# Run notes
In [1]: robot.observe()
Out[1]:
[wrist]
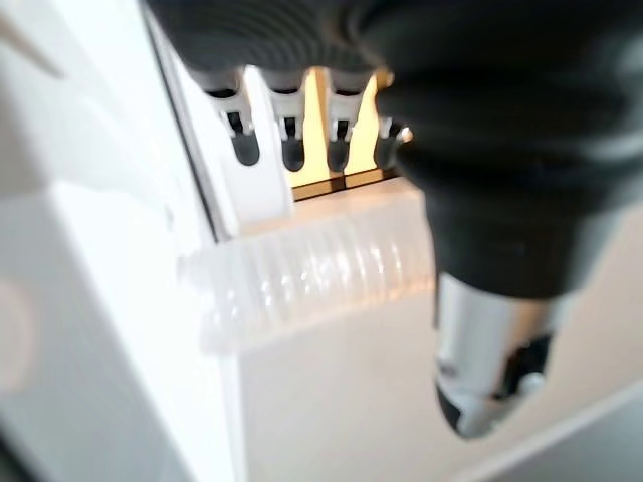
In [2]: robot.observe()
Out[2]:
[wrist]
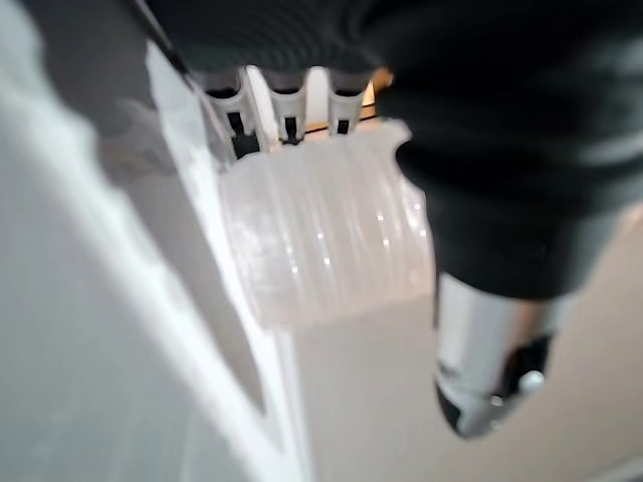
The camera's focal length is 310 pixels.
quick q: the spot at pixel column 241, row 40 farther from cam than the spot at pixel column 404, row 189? nope
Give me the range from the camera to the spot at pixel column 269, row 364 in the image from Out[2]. Somewhere near 11.1 cm.
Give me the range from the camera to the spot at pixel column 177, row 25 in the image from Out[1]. It's about 6.8 cm away.
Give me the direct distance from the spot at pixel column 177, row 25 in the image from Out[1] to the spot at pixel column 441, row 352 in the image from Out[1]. Roughly 10.1 cm.
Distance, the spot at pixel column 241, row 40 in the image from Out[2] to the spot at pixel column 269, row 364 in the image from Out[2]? It's about 9.5 cm.
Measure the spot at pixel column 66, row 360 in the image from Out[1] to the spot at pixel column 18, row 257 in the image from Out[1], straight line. Approximately 2.7 cm.
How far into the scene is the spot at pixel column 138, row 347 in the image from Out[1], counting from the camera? Its depth is about 8.8 cm.
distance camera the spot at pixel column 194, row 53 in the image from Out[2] Roughly 6.8 cm.
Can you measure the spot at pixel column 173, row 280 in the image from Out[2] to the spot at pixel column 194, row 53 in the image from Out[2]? Close to 5.0 cm.
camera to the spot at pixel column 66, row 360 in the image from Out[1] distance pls Roughly 7.3 cm from the viewpoint.
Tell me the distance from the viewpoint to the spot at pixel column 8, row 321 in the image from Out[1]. 6.4 cm from the camera.
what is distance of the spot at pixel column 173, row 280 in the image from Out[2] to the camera Looks like 5.4 cm.
